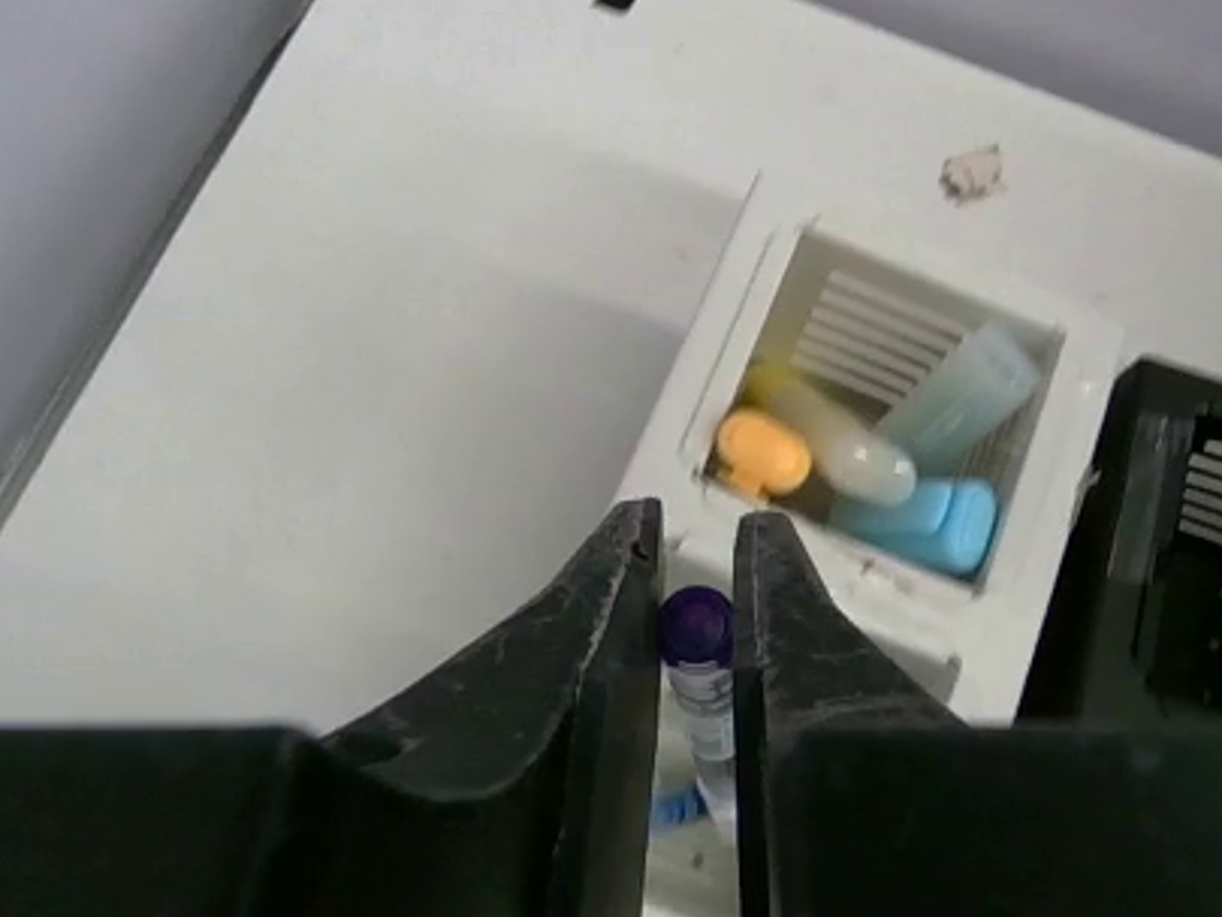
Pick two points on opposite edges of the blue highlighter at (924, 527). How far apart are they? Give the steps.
True size ≈ 3.9 cm
Opposite edges: (834, 527), (994, 527)
Size in the image = 994 - 834 = 160 px
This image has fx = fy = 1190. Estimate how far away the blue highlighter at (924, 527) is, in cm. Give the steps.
Distance from the camera = focal length · true size / size in the image = 1190 · 3.9 / 160 = 29.0 cm
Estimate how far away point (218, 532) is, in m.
0.395
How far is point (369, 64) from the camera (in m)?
0.462
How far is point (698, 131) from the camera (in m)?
0.469
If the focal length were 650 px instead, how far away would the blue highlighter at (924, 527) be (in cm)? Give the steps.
Distance from the camera = focal length · true size / size in the image = 650 · 3.9 / 160 = 15.8 cm
